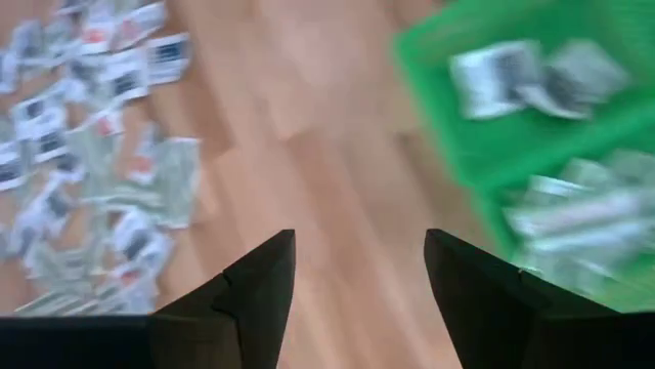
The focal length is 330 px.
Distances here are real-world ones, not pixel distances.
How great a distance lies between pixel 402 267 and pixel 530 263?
0.09 m

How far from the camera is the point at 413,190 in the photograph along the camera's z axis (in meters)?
0.27

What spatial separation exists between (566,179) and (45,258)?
0.52 m

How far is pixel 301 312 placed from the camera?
11.68 inches

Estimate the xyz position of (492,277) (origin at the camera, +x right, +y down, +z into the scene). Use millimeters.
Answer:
(35, 20, 70)

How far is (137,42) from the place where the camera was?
35.4 centimetres

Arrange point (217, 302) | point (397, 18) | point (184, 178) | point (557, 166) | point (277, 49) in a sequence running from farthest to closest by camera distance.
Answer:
1. point (184, 178)
2. point (277, 49)
3. point (397, 18)
4. point (557, 166)
5. point (217, 302)

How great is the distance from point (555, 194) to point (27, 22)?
586 millimetres

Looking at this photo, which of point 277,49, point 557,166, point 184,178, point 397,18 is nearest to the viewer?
point 557,166

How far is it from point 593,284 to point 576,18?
18.9 cm

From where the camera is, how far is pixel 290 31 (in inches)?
12.09

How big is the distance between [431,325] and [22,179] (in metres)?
0.48

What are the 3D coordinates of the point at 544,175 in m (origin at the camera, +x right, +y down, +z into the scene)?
(0.148, -0.006, 0.228)

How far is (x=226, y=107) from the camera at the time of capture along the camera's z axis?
1.061 feet

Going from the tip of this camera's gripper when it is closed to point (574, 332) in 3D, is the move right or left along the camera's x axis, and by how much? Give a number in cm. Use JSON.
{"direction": "right", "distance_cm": 2.6}

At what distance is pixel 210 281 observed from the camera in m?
0.07

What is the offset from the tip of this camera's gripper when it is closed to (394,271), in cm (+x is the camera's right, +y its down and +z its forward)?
(4.2, 5.3, 16.6)

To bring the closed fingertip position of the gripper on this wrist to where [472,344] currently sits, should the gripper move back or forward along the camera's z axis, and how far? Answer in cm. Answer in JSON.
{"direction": "back", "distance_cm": 3.2}

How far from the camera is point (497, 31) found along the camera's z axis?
247 millimetres

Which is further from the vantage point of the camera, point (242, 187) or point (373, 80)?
point (242, 187)

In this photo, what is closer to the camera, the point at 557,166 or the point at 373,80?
the point at 557,166

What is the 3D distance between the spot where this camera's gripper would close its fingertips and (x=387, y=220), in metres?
0.17

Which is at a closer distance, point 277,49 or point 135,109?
point 277,49

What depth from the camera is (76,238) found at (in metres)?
0.37

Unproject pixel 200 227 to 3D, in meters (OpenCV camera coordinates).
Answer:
(-0.130, 0.042, 0.327)

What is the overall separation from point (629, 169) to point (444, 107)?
0.429ft

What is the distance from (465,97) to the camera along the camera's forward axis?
0.26 m
